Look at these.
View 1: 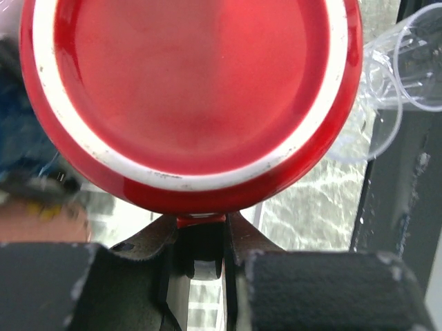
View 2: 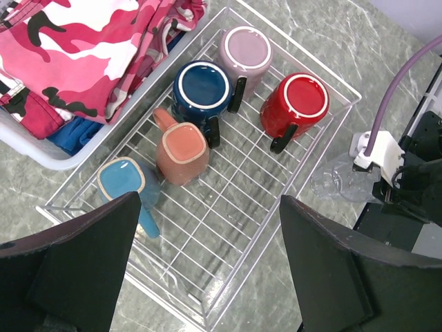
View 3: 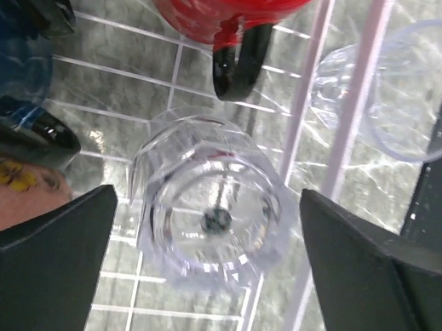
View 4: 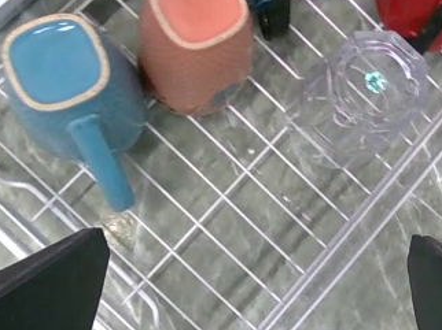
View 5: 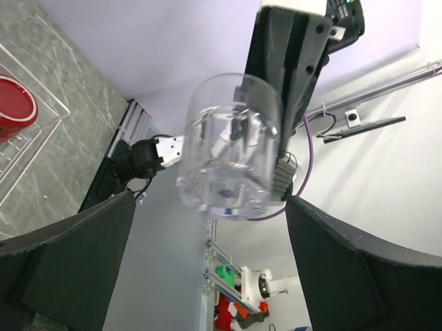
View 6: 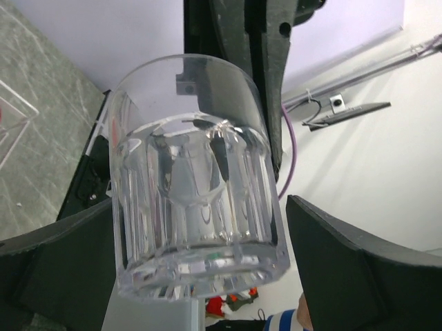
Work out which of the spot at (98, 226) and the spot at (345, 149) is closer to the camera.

The nearer one is the spot at (98, 226).

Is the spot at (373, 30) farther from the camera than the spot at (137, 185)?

yep

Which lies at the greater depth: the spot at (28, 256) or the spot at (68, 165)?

The spot at (68, 165) is the farther one.

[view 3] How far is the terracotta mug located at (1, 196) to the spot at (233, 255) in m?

They're about 0.105 metres apart.

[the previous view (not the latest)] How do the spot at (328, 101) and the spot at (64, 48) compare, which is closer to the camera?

The spot at (64, 48) is the nearer one.

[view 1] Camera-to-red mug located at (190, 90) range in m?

0.068 metres or so.

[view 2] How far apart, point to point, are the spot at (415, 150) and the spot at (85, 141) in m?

Looks like 0.616 metres.

